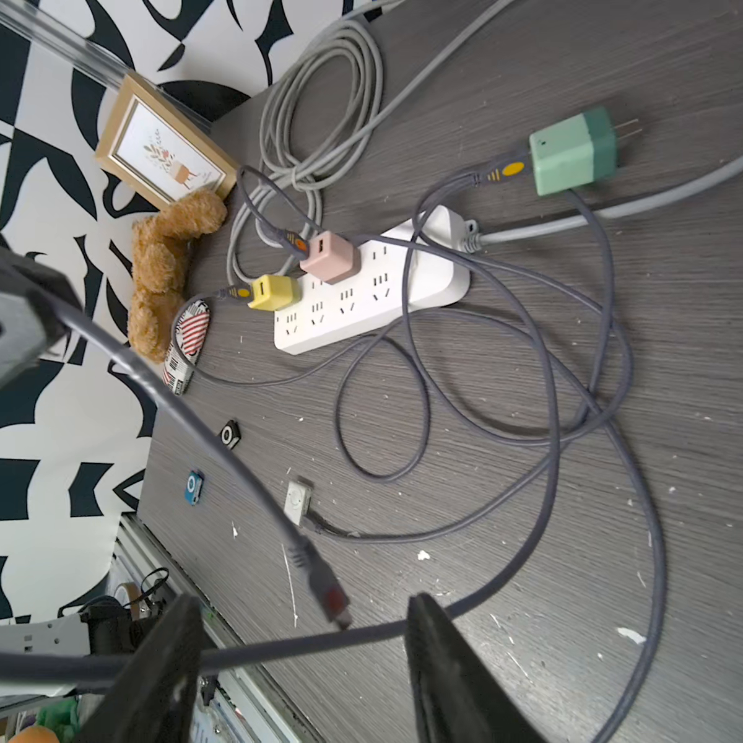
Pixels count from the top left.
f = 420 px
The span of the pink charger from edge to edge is 0.05 m.
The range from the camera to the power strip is 0.42 m.
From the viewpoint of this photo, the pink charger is 0.38 m away.
